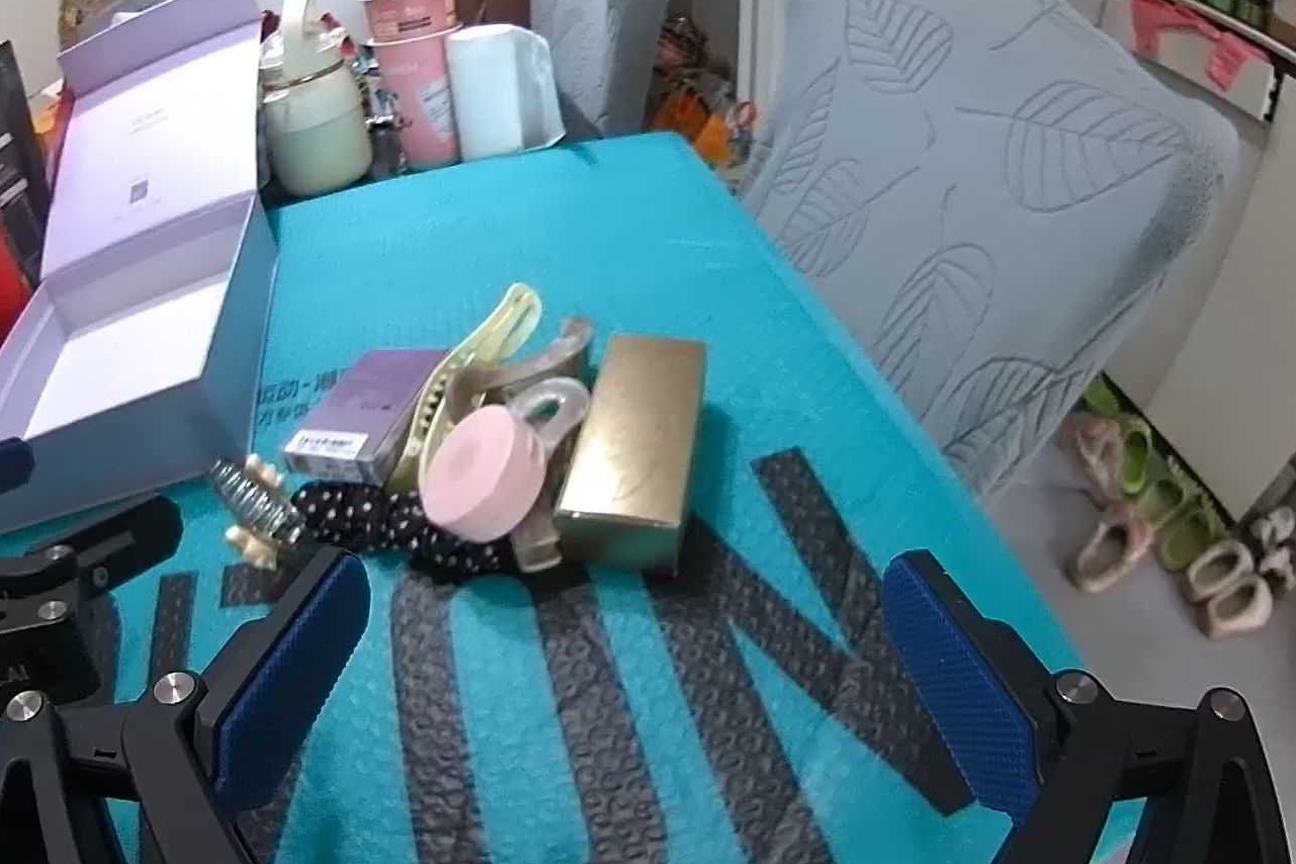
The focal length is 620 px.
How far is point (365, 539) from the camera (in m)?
0.231
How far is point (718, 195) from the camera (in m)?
0.440
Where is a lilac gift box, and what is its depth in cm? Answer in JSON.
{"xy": [130, 365], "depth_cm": 33.6}
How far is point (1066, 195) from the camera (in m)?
0.255
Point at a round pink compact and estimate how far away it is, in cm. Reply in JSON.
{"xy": [489, 470], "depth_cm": 20.7}
